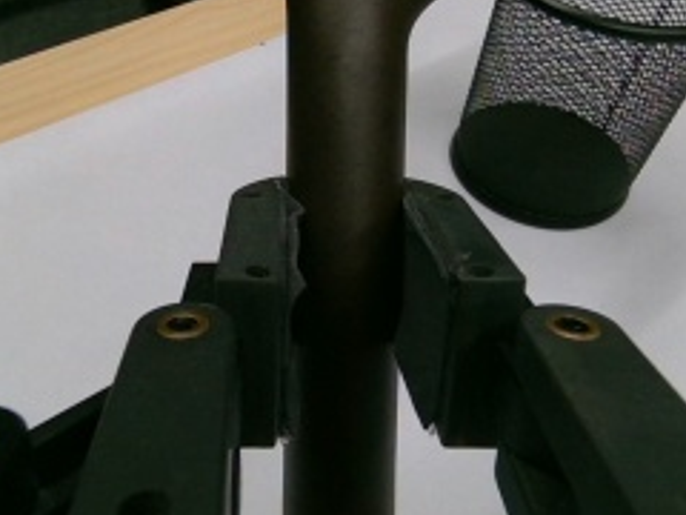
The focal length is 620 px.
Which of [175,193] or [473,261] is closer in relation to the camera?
[473,261]

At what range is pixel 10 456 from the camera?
57mm

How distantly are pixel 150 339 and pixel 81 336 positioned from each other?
175 mm

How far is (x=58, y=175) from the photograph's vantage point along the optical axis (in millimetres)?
275

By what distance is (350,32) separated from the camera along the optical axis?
9.1 cm

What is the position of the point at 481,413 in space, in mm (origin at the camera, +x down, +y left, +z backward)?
(21, -18, -85)

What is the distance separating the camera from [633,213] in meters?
0.290

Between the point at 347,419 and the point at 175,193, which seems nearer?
the point at 347,419

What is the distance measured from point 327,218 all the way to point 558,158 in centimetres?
18.3

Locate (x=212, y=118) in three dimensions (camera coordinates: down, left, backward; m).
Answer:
(-0.071, 0.067, -0.310)

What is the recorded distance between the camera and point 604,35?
0.207 meters

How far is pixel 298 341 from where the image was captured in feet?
0.324

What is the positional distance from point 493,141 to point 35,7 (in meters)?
1.676

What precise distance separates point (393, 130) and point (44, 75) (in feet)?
1.086

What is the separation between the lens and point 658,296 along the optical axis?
26.1 centimetres

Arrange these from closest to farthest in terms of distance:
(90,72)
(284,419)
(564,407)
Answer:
(564,407) < (284,419) < (90,72)

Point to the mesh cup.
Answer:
(593, 75)

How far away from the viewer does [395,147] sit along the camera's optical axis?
0.099m
